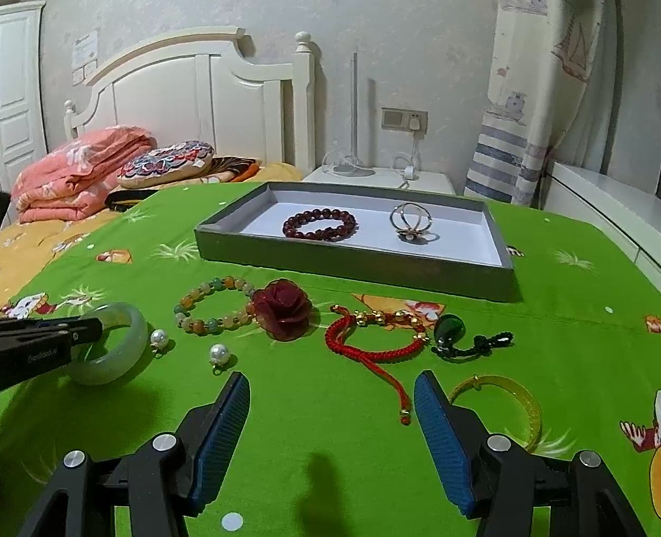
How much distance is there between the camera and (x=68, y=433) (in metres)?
0.136

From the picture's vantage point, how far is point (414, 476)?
5.13 inches

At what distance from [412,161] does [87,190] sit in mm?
1295

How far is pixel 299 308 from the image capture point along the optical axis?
223 millimetres

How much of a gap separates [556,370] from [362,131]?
1.196 metres

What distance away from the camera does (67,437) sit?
134 millimetres

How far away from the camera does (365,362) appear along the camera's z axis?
190 mm

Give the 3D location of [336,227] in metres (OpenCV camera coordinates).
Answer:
(0.007, -0.044, 0.343)

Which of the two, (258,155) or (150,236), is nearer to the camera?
(150,236)

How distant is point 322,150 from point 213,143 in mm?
489

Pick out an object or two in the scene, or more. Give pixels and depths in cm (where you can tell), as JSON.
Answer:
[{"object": "red cord bracelet", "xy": [372, 343]}, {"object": "green bedspread", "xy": [330, 478], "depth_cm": 13.1}, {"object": "ring", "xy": [412, 221]}, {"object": "grey tray", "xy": [346, 269], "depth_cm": 27.3}, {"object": "dark red bead bracelet", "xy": [319, 225]}, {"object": "bed", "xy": [569, 288], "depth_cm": 26.5}]

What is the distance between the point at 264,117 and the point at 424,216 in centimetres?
105.9

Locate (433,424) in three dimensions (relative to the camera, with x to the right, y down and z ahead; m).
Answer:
(0.032, 0.048, 0.090)

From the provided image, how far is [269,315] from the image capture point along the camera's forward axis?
216 mm

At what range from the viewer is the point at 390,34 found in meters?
0.983

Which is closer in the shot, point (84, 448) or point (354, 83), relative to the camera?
point (84, 448)

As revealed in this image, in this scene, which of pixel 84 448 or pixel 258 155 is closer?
pixel 84 448

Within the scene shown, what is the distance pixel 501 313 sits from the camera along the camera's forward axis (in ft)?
0.772
